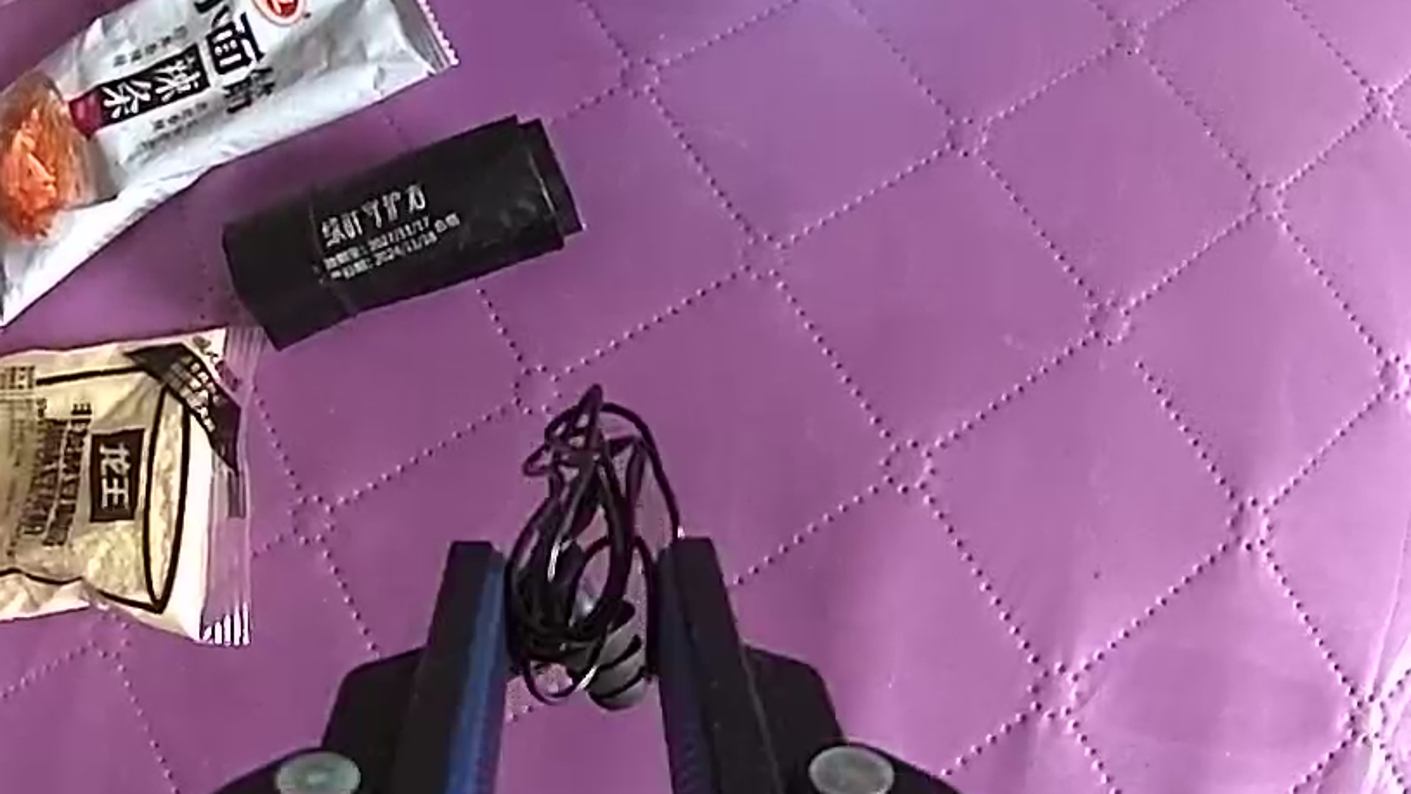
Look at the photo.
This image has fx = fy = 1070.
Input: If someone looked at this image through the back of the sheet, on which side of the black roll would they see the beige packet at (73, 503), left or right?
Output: Right.
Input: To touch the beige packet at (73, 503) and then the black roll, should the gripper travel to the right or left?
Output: Right.
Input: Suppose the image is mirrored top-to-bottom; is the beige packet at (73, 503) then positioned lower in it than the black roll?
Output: No.
